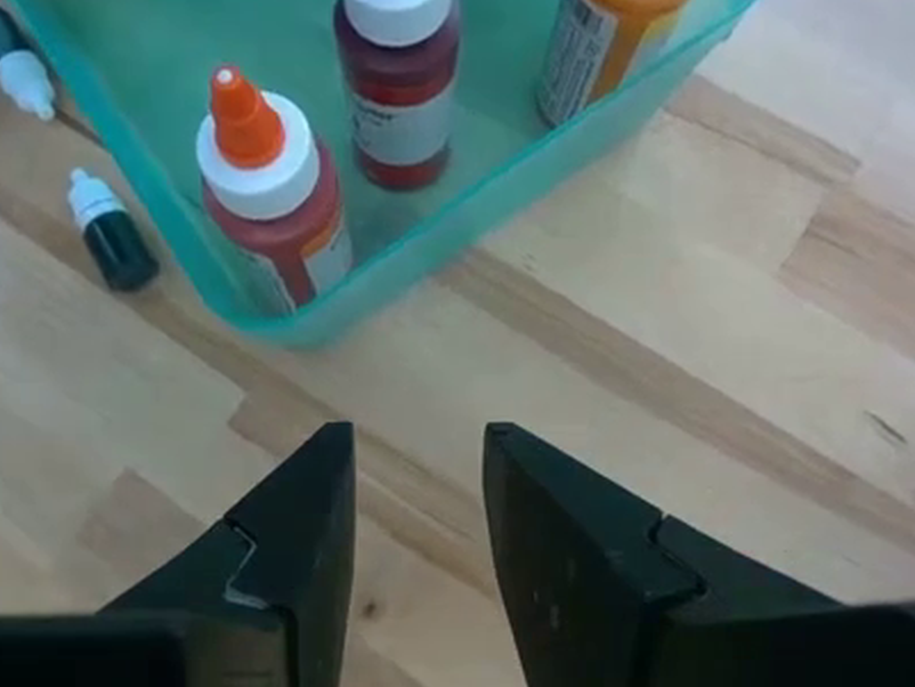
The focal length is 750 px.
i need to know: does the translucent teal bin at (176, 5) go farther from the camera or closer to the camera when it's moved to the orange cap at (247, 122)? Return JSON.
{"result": "closer"}
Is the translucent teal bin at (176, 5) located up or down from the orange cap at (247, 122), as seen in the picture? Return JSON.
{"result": "up"}
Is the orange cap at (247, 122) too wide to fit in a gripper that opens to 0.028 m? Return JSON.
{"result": false}
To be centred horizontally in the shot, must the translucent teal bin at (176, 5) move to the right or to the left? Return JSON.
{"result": "right"}
